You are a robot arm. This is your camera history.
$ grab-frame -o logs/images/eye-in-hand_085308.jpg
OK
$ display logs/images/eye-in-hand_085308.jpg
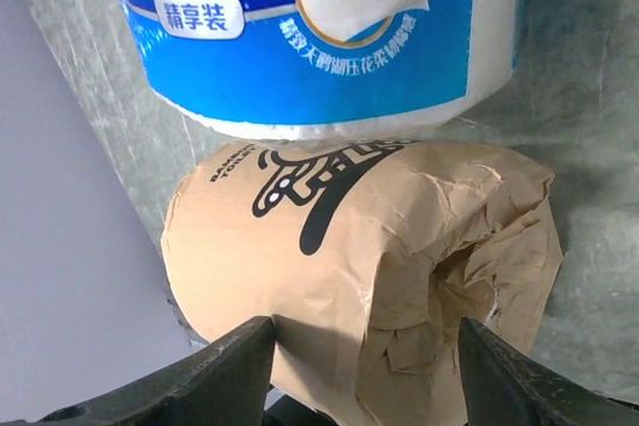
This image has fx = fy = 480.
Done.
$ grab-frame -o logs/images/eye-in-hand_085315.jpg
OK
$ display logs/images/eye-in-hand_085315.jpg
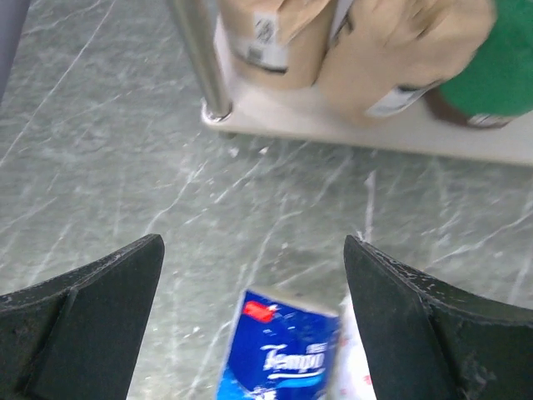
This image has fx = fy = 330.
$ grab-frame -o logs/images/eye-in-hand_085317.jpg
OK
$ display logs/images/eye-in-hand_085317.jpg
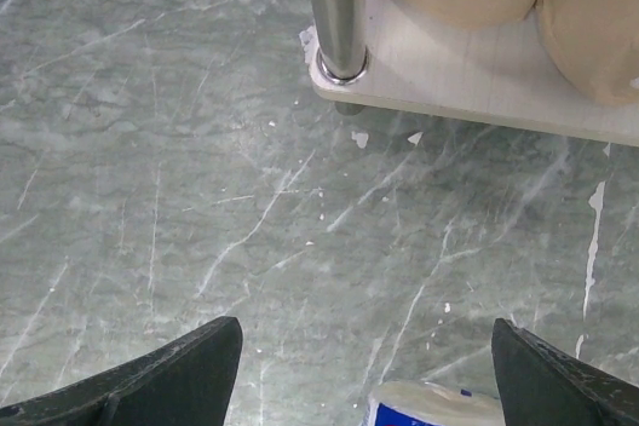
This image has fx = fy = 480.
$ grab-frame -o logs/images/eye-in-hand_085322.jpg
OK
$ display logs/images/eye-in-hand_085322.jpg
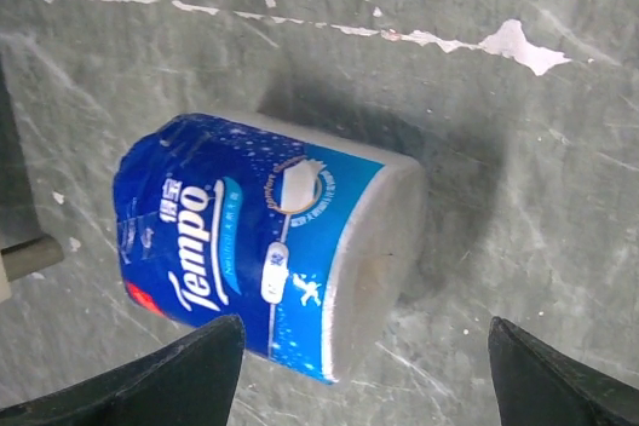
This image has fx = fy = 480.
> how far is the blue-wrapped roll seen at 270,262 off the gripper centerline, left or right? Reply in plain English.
Something like 0.044 m left.
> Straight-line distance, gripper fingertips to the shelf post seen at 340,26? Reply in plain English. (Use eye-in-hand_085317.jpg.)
It measures 0.149 m.
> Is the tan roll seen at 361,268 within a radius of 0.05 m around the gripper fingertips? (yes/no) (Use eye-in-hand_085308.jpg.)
yes
